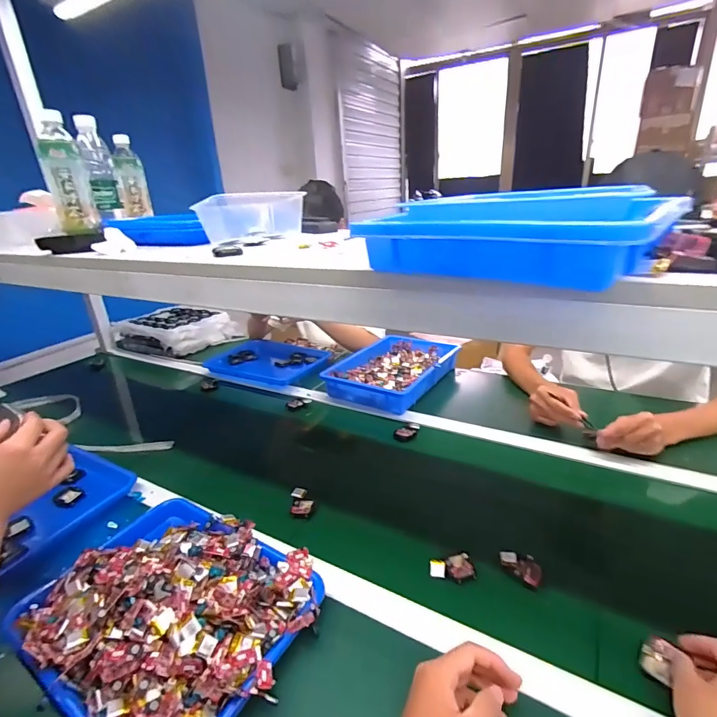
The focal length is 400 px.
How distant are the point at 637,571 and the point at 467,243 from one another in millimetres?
687

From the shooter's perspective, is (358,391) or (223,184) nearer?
(358,391)

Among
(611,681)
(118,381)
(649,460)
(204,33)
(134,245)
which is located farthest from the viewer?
(204,33)

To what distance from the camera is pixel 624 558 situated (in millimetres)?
691

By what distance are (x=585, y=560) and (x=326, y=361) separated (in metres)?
0.768

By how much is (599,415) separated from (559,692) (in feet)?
2.603

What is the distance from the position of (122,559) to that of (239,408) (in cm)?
49.9

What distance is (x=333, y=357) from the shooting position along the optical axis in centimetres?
121.1

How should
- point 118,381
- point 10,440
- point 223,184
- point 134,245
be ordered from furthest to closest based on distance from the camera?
point 223,184 → point 118,381 → point 134,245 → point 10,440

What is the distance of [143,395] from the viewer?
1.528 metres

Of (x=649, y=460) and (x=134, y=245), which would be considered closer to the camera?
(x=134, y=245)

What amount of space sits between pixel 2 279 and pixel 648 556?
1302mm

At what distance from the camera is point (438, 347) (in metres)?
1.181

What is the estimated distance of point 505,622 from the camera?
0.486 meters

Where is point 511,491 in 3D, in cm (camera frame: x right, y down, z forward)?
(21.9, 19.0, 57.9)

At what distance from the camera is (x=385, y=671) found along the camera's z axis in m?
0.495

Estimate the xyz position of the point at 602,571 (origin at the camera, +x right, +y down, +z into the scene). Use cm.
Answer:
(42.6, 37.3, 70.6)

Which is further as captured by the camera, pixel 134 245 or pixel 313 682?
pixel 134 245

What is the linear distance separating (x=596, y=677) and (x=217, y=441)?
30.31 inches

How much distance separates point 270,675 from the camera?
411mm

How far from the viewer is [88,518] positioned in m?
0.656

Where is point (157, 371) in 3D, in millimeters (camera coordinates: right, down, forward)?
(-756, 48, 1517)

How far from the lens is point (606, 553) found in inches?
27.94
